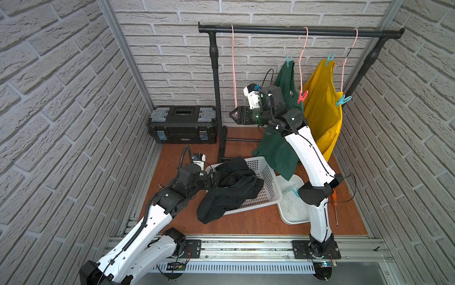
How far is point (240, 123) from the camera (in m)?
0.638
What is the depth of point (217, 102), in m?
0.805
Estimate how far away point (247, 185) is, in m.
0.777
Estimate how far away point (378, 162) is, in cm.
79.9
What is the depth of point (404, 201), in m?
0.676
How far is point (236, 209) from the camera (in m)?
0.771
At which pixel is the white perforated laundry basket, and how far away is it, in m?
(269, 192), 0.903 m
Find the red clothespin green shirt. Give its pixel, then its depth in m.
(302, 98), 0.570 m
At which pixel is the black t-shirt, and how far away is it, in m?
(237, 183), 0.777 m
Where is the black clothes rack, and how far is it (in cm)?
(372, 60), 60.9 cm
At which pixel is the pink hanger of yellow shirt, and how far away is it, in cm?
(343, 64), 61.3 cm
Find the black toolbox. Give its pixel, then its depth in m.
(170, 124), 1.006 m
